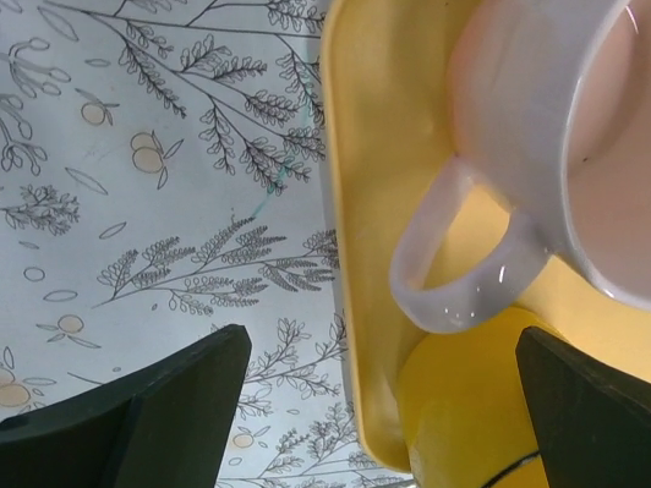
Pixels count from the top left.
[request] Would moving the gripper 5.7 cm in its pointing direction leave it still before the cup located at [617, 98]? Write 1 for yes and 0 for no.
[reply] 1
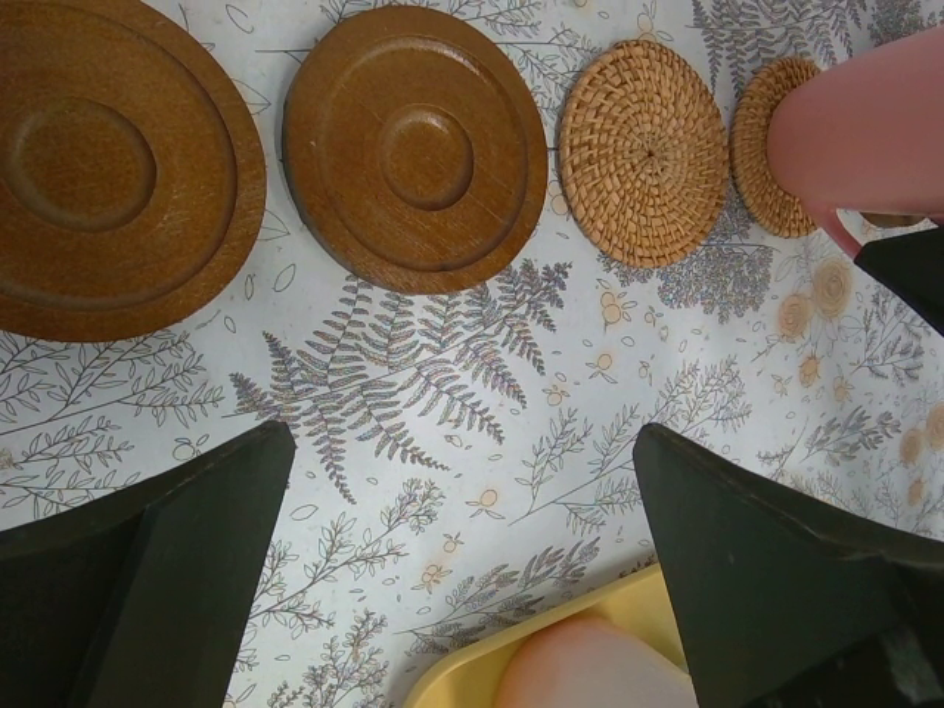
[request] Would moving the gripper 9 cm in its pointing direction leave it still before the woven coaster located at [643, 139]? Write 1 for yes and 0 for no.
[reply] 1
